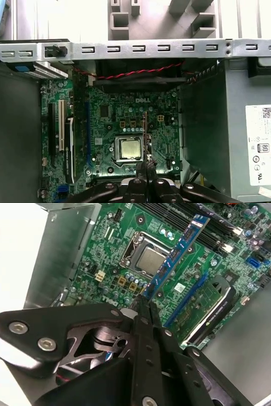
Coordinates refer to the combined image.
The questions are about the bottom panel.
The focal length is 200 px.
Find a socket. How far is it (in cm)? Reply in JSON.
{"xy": [147, 253], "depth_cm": 26.4}
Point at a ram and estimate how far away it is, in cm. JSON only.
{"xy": [175, 253], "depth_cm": 17.4}
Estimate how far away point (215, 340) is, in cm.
33.0
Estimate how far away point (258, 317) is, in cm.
27.0
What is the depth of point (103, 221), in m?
0.252
